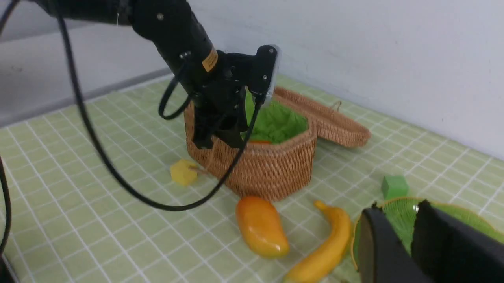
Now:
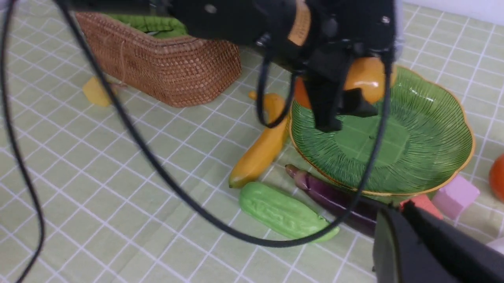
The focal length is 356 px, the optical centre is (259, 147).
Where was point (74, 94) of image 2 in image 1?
[160, 169]
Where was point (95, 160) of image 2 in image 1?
[164, 233]
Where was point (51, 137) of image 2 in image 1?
[132, 203]
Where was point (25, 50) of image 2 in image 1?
[129, 124]
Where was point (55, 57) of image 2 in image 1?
[152, 136]
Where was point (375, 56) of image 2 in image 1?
moved
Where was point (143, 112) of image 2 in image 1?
[215, 198]
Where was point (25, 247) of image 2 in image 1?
out of view
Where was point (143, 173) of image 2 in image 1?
[203, 255]
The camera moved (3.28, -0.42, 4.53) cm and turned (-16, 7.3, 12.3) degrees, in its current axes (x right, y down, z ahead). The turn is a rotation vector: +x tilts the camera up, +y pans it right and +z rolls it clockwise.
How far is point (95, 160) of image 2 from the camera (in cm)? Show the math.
In image 1: (164, 233)
Lens distortion: small
Without the rotation = (164, 233) rotated by (16, -7.3, -12.3) degrees = (128, 157)
Shift in x = 128 - 95 = 33 px
Pixels from centre = 128 - 259 = -131 px
Depth = (focal length * move right - pixels from centre * move ahead) / shift = (356 * 3.28 - (-131) * 4.53) / 33 = (1167.68 - (-593.43)) / 33 = 1761.11 / 33 = 53.4 cm
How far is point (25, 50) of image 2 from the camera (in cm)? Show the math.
In image 1: (129, 124)
Lens distortion: small
Without the rotation = (129, 124) rotated by (16, -7.3, -12.3) degrees = (53, 53)
Shift in x = 53 - 25 = 28 px
Pixels from centre = 53 - 259 = -206 px
Depth = (focal length * move right - pixels from centre * move ahead) / shift = (356 * 3.28 - (-206) * 4.53) / 28 = (1167.68 - (-933.18)) / 28 = 2100.86 / 28 = 75.0 cm
